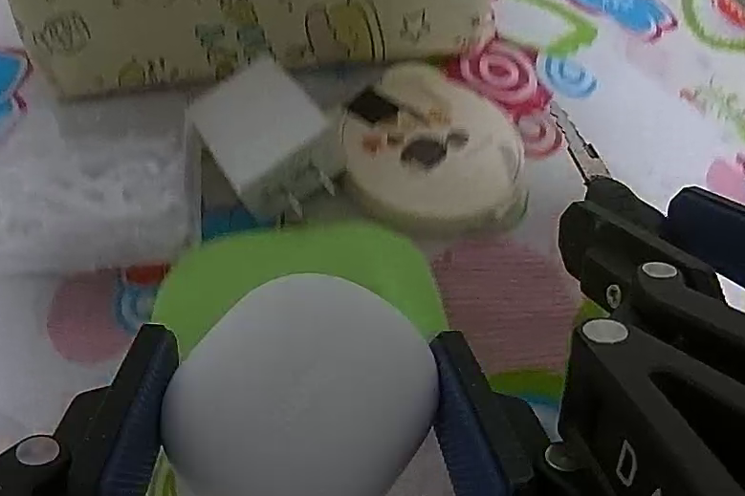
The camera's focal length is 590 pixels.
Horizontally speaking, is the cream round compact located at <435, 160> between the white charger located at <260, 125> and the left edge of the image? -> no
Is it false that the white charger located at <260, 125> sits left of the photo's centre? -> no
